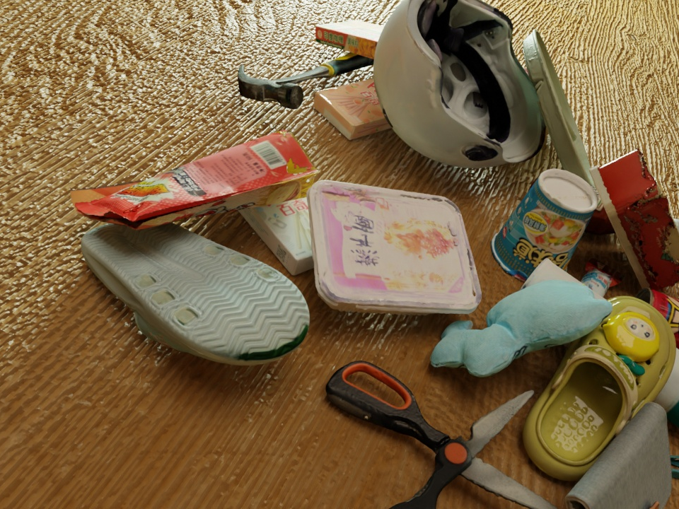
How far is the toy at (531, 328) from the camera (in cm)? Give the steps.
Edge pixels: (431, 364), (595, 295)
Real size ≈ 16.8 cm
Size in the image = √((595 - 431)² + (364 - 295)²) = 178 px
Focal length ≈ 650 px
Distance = focal length × real size / size in the image = 650 × 16.8 / 178 = 61.3 cm
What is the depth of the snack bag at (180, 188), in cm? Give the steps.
Edge pixels: (86, 216), (305, 153)
Real size ≈ 21.7 cm
Size in the image = √((305 - 86)² + (216 - 153)²) = 228 px
Distance = focal length × real size / size in the image = 650 × 21.7 / 228 = 61.9 cm
